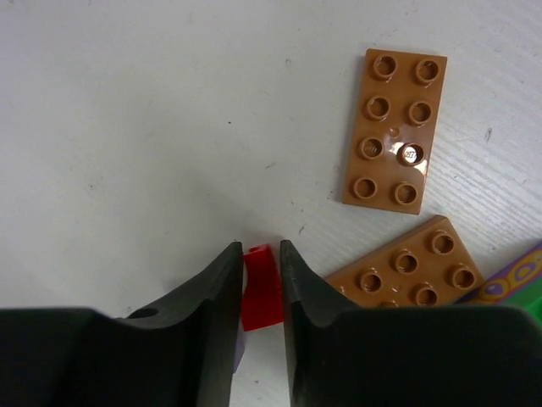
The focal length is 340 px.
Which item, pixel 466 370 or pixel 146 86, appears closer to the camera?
pixel 466 370

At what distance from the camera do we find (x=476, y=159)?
0.139m

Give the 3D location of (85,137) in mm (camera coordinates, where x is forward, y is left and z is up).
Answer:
(160, 90, 33)

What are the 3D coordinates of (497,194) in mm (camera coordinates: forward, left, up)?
(139, -94, 5)

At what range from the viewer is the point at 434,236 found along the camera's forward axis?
0.435 ft

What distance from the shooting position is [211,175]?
154 mm

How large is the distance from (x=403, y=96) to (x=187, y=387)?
12.5 centimetres

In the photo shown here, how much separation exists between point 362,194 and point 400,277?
37 millimetres

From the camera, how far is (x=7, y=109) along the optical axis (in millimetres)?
164

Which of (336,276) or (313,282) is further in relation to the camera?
(336,276)

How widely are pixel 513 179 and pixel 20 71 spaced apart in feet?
0.759

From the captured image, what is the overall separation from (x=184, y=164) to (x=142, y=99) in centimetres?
3.6

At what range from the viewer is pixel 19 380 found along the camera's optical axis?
30 mm

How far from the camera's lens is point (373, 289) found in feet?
0.451

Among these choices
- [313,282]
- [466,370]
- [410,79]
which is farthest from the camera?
[410,79]

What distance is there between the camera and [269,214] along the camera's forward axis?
152mm

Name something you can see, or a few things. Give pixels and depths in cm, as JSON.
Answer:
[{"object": "small red lego", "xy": [262, 289], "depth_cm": 14.7}]

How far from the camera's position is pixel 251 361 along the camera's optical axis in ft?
0.520
